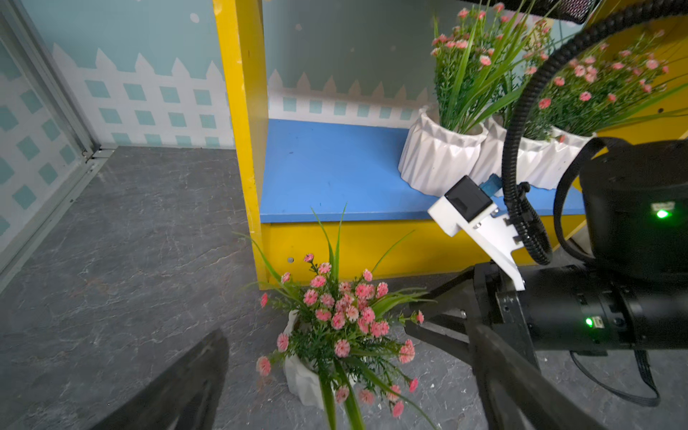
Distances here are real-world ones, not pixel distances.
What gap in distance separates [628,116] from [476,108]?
23.4cm

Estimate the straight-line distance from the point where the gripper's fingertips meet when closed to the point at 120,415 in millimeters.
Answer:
67

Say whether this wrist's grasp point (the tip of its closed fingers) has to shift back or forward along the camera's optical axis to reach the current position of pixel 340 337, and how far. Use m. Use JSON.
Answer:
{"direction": "forward", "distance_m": 0.074}

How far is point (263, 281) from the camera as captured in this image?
1.054 feet

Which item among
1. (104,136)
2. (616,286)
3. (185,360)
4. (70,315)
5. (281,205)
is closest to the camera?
(185,360)

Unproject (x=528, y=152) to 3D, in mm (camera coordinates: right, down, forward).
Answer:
(222, -65, 295)

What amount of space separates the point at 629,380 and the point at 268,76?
2.495ft

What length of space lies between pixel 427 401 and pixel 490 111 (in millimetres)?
317

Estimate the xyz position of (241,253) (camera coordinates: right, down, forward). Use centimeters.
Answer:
(-16.4, 6.5, 37.1)

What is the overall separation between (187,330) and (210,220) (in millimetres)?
168

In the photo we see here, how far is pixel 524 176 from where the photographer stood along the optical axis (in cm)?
31.5

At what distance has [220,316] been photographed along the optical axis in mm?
304

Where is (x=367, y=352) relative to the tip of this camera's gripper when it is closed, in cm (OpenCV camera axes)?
(1.3, 4.1, 6.9)

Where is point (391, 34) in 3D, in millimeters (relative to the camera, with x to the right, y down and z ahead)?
(93, -344, 507)

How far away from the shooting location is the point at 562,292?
17.2cm

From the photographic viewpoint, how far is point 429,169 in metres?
0.290

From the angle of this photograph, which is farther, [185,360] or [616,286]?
[616,286]

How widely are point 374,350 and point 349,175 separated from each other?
19.8 centimetres

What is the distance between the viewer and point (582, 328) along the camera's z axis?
16.2 centimetres

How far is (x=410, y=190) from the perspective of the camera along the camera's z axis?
1.028 feet

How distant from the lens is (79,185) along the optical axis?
1.376ft

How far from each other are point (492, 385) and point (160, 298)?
1.218 feet

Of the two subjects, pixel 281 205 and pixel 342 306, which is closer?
pixel 342 306

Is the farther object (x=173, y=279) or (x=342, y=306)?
(x=173, y=279)

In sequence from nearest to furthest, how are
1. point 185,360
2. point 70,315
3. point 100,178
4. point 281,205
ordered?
point 185,360
point 281,205
point 70,315
point 100,178

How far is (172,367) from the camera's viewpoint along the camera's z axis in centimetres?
7.4

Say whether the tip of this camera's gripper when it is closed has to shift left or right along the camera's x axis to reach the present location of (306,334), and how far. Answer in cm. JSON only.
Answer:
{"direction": "left", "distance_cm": 3.0}
